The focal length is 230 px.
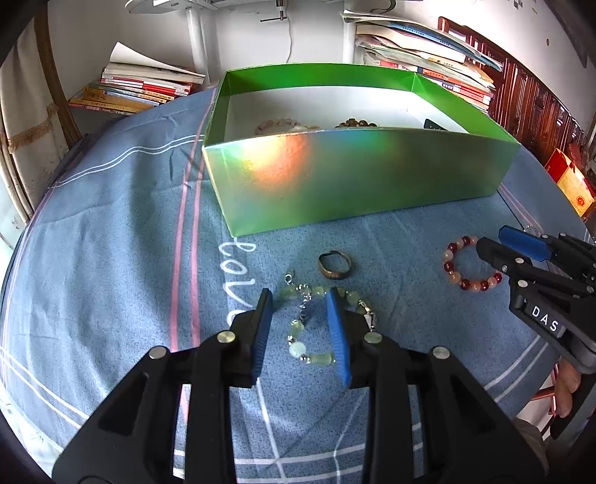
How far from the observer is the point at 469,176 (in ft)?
0.50

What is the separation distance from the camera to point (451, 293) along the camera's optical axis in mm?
127

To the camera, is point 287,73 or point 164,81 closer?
point 287,73

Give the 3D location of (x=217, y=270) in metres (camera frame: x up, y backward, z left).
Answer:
(-0.022, -0.142, 0.052)

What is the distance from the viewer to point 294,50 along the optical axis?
441mm

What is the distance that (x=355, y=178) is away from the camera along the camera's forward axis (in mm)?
133

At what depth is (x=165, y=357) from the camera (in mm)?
61

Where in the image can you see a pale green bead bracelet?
(309,335)

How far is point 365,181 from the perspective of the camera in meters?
0.14

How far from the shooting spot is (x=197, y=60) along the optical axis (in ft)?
1.17

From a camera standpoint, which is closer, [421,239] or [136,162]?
[421,239]

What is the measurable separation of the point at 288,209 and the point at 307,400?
11.3cm

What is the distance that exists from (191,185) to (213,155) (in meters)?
0.11

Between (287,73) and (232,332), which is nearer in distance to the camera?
(232,332)

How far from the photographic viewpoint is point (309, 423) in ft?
0.28

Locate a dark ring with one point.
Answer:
(334,264)

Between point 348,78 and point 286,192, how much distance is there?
0.763ft

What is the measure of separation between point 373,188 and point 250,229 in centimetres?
8.7

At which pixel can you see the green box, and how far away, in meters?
(358,179), 0.134 meters

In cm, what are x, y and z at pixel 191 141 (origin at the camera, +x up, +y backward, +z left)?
(11.8, -24.6, 13.2)
